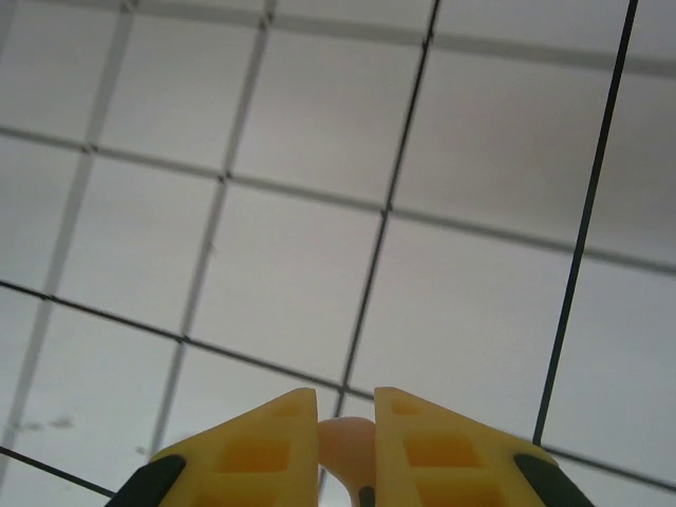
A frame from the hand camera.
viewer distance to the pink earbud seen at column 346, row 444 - 9.3 centimetres
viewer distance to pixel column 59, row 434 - 25.6 centimetres
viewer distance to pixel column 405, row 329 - 22.3 centimetres
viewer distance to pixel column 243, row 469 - 7.0 centimetres
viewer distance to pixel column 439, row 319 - 22.0 centimetres
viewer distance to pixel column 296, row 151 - 24.4 centimetres
